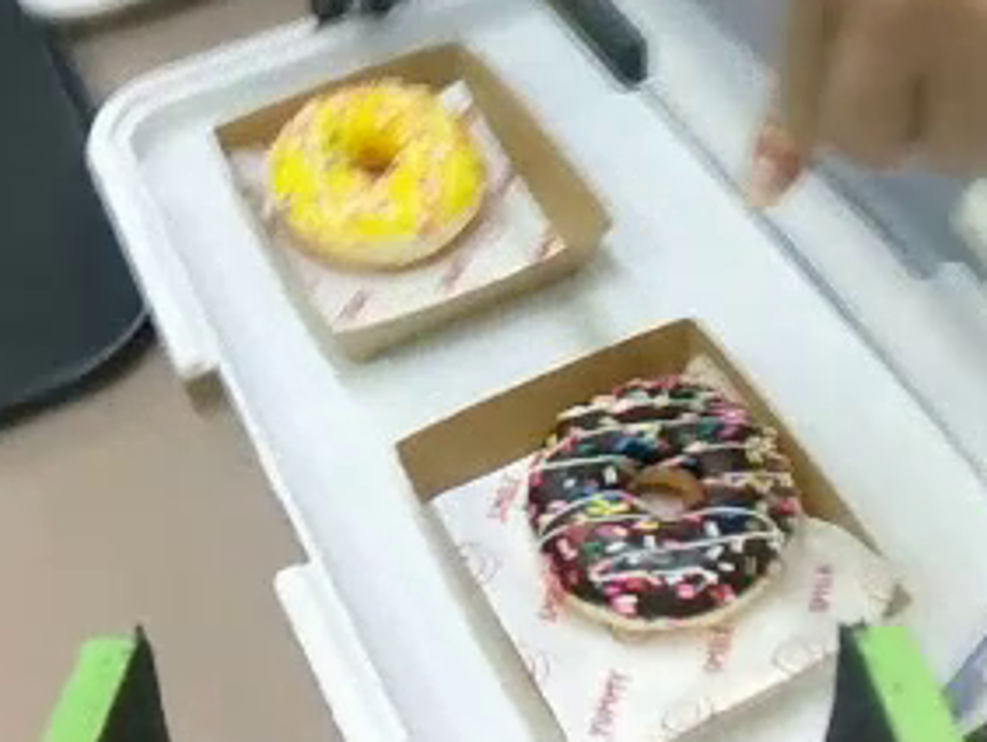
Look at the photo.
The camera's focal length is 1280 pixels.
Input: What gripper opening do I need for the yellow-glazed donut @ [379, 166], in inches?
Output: Probably around 3.4 inches.
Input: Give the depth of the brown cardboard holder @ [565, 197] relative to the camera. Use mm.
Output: I'd estimate 504 millimetres.
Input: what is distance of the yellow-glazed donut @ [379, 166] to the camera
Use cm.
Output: Depth: 53.5 centimetres.
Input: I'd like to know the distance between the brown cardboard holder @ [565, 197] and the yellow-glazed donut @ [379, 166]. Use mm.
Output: Estimated: 82 millimetres.
